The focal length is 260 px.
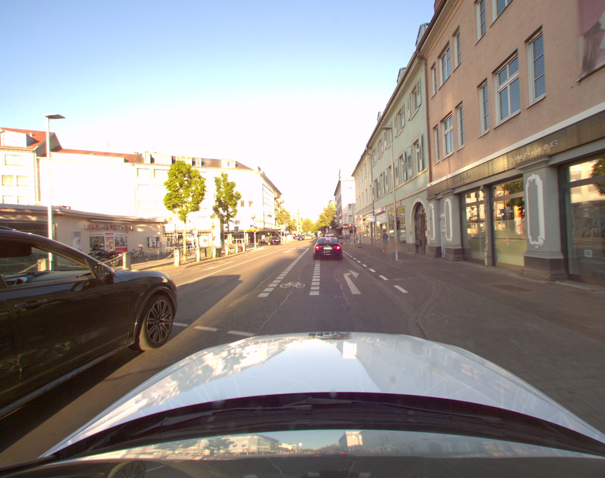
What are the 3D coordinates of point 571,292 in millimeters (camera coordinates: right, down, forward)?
(5672, 1116, 5095)

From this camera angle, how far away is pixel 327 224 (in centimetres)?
7537

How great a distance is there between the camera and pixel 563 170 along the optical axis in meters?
6.33

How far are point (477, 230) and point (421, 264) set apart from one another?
55.0m

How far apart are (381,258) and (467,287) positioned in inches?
360

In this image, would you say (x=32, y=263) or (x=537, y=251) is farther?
(x=537, y=251)

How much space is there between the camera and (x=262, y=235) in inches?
2557

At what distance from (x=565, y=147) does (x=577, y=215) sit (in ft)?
5.52

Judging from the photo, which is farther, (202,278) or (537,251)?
(202,278)

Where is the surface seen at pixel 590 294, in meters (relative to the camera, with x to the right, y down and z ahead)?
(5.75, 1.11, 4.80)

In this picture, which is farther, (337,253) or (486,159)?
(337,253)

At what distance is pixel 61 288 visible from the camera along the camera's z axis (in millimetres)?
2734

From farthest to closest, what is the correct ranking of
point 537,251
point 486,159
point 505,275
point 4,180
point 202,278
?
point 4,180 → point 202,278 → point 486,159 → point 505,275 → point 537,251

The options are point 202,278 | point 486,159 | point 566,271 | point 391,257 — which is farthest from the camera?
point 391,257

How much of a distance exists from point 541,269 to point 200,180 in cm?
1995

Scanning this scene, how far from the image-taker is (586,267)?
583 cm

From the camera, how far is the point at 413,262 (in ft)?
38.9

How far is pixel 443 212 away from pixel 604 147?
747cm

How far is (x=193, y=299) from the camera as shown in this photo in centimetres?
703

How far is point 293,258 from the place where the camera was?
19.0 meters

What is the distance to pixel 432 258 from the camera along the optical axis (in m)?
12.9

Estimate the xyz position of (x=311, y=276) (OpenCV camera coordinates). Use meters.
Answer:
(0.36, 1.42, 10.11)

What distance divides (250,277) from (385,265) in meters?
6.10
